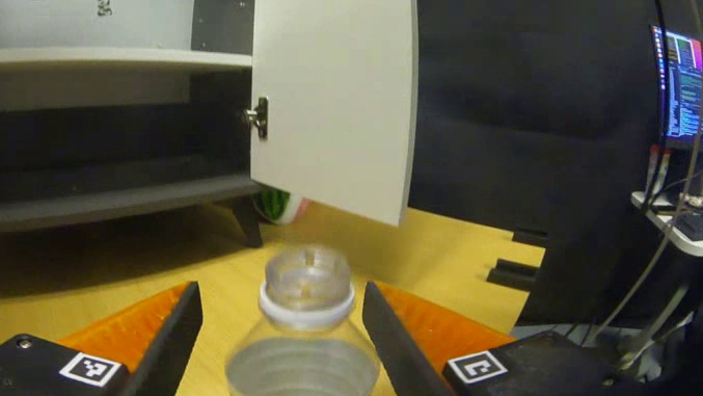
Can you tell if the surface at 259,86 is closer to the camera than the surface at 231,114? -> Yes
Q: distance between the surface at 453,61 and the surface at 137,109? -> Estimated: 89cm.
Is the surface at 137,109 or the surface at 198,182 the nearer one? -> The surface at 198,182, by the look of it.
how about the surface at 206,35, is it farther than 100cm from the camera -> No
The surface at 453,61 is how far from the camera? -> Depth: 93cm.
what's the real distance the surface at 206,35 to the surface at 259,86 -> About 25cm.
